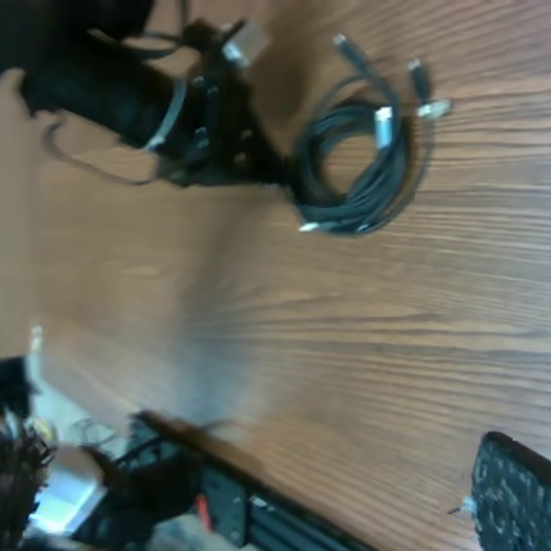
Report the distance the coil located at (360, 153) lies ahead of the fingertips along the gripper's heading.
=> approximately 0.340 m
Is the coil located at (360, 153) within 0.04 m of the gripper's line of approach?
=> no
